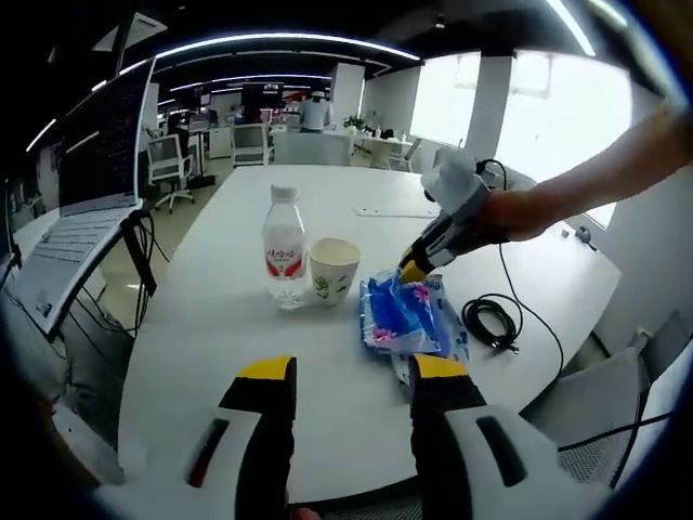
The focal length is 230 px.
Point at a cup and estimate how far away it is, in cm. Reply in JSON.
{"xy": [334, 269], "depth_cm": 29.2}
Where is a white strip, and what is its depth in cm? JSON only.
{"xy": [395, 213], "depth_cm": 66.5}
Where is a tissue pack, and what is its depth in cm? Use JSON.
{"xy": [403, 314], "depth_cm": 29.5}
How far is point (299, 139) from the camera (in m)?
1.10
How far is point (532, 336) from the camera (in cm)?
31.1
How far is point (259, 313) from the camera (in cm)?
30.2
